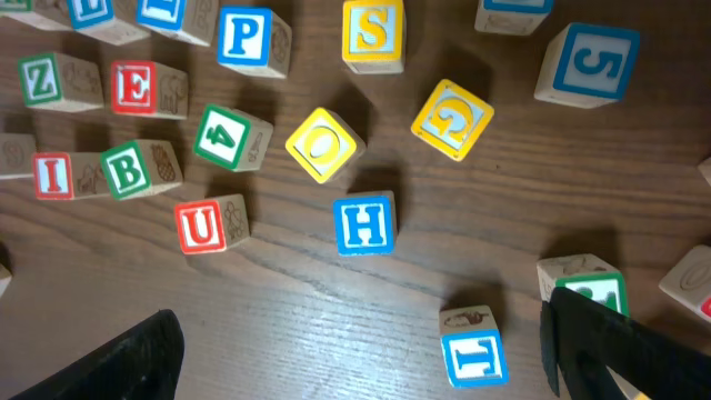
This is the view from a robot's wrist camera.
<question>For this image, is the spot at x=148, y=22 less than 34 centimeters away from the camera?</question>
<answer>Yes</answer>
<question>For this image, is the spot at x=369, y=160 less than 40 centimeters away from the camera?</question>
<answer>Yes</answer>
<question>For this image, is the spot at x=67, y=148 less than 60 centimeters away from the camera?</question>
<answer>Yes</answer>
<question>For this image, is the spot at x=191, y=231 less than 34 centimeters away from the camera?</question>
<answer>Yes</answer>
